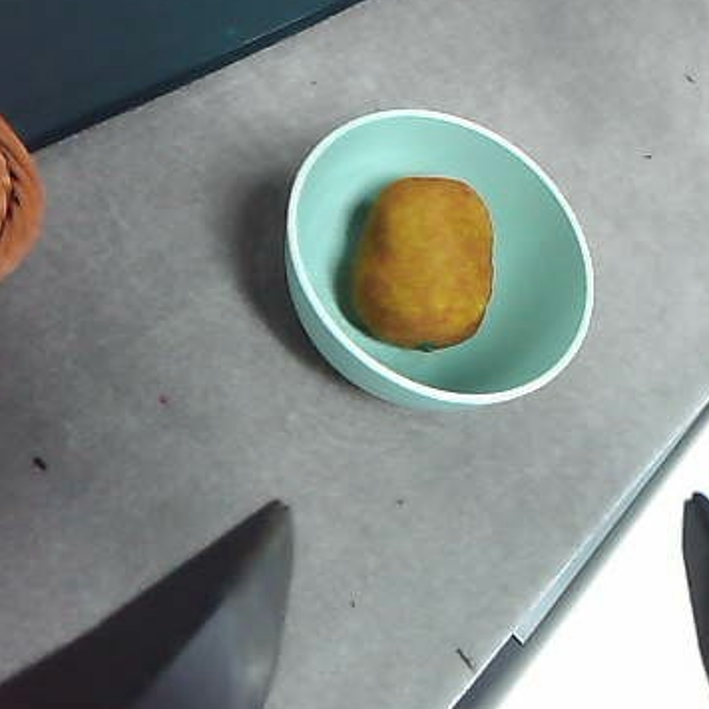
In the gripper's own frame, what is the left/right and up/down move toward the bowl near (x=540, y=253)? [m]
0.020 metres right; 0.040 metres down
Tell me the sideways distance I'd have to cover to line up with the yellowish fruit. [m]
0.027 metres left
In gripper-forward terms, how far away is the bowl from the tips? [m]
0.255 metres
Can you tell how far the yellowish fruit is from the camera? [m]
0.336 metres
